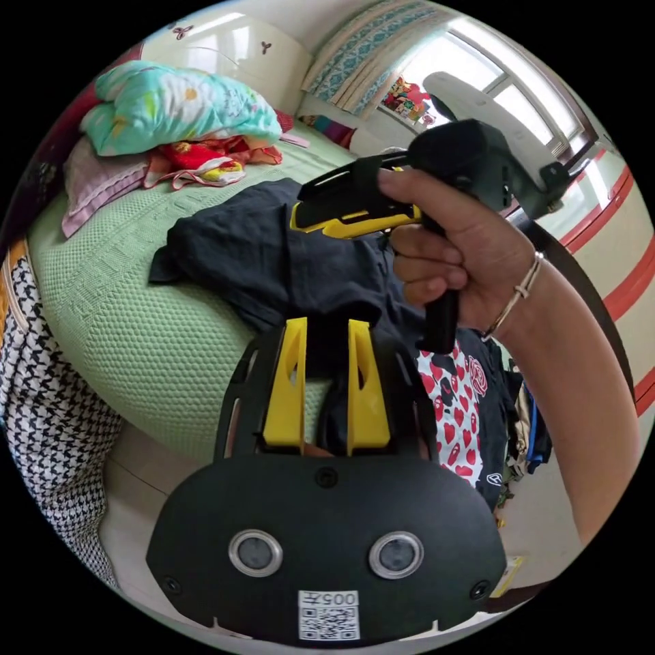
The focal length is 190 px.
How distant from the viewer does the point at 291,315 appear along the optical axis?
0.240 metres

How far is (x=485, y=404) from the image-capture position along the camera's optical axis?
432mm

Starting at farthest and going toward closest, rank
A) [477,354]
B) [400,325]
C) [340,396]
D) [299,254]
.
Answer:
[477,354] > [400,325] > [299,254] > [340,396]

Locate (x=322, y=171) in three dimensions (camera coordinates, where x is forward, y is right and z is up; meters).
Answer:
(0.599, -0.035, 0.628)

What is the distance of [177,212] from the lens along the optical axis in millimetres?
227

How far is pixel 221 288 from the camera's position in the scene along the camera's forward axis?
0.697 ft

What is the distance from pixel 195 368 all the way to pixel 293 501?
196mm

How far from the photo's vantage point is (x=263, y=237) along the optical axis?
0.257 m

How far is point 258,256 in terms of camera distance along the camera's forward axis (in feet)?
0.815

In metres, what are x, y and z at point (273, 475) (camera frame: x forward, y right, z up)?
(0.046, -0.017, -0.043)

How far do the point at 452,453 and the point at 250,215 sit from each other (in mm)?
582

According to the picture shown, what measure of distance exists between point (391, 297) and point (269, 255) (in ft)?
0.766

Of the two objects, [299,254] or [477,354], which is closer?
[299,254]

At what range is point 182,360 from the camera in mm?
174

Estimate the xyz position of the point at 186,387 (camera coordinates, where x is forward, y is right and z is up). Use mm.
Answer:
(168, -157, -61)

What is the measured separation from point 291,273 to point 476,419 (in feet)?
1.793

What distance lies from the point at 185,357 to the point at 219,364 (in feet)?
0.135

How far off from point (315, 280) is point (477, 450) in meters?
0.541

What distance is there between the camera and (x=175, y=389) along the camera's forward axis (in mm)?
162

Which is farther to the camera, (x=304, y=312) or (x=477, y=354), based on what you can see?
(x=477, y=354)

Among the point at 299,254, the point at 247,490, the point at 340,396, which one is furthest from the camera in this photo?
the point at 299,254

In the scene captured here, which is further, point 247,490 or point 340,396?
point 340,396

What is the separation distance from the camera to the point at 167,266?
189mm
